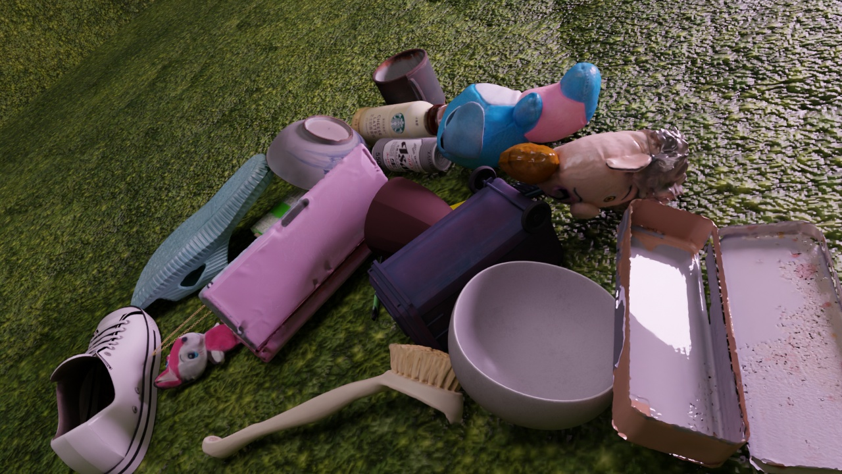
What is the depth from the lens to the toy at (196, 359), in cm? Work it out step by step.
Opposite edges: (154, 382), (234, 333)
Physical size parallel to the image plane ≈ 10.4 cm
Size in pixels = √((234 − 154)² + (382 − 333)²) = 94 px
Focal length ≈ 600 px
Depth = focal length × physical size / size in pixels = 600 × 10.4 / 94 = 66.4 cm
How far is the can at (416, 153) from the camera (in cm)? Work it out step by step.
Opposite edges: (376, 162), (449, 160)
Physical size parallel to the image plane ≈ 9.4 cm
Size in pixels = √((449 − 376)² + (162 − 160)²) = 73 px
Depth = focal length × physical size / size in pixels = 600 × 9.4 / 73 = 77.3 cm
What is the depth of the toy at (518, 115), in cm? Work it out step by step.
Opposite edges: (436, 134), (598, 101)
Physical size parallel to the image plane ≈ 19.1 cm
Size in pixels = √((598 − 436)² + (134 − 101)²) = 165 px
Depth = focal length × physical size / size in pixels = 600 × 19.1 / 165 = 69.5 cm
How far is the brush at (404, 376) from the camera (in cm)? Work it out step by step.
Opposite edges: (203, 439), (462, 400)
Physical size parallel to the image plane ≈ 22.7 cm
Size in pixels = √((462 − 203)² + (439 − 400)²) = 262 px
Depth = focal length × physical size / size in pixels = 600 × 22.7 / 262 = 52.0 cm
